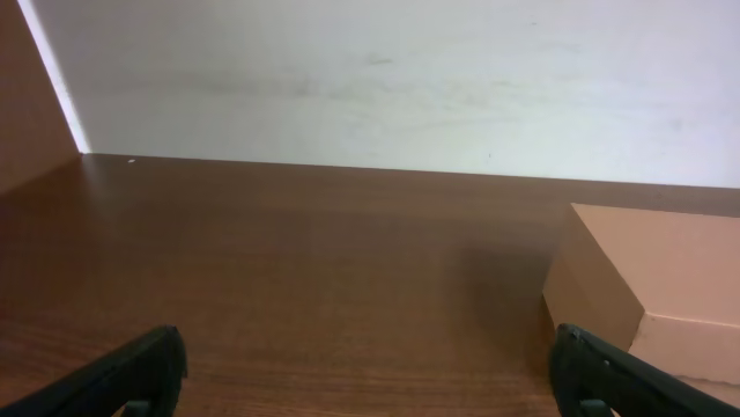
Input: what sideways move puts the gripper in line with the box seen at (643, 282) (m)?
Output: 0.165 m right
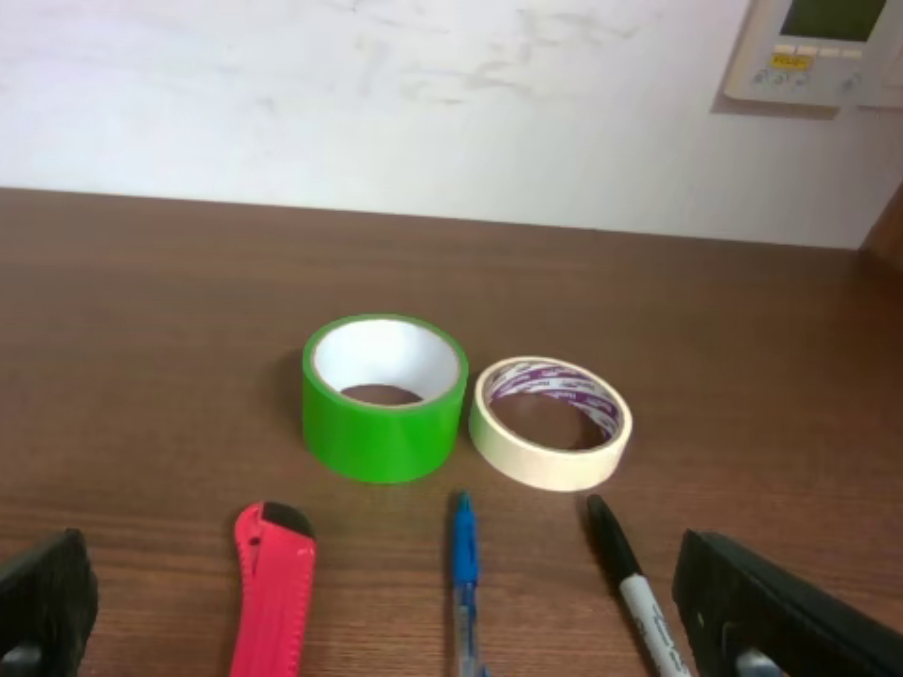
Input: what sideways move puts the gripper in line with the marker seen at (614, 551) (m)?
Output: 0.106 m right
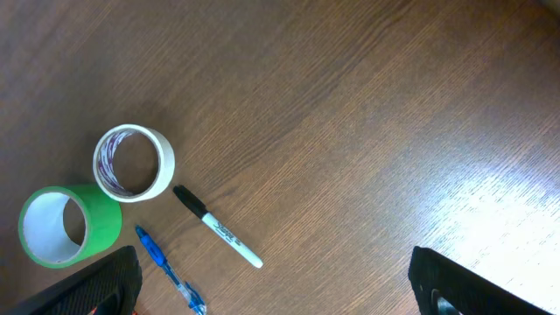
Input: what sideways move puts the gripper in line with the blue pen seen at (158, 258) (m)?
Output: 0.141 m left
